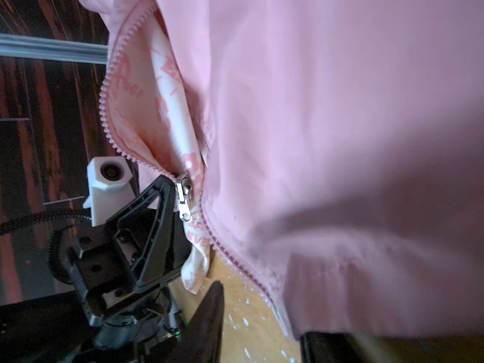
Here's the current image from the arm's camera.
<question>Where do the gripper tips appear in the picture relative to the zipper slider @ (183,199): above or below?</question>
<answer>below</answer>
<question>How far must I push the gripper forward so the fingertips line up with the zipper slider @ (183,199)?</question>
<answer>0.064 metres</answer>
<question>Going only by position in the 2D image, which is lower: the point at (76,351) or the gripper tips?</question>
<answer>the point at (76,351)</answer>
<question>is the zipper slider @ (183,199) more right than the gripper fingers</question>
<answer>no</answer>
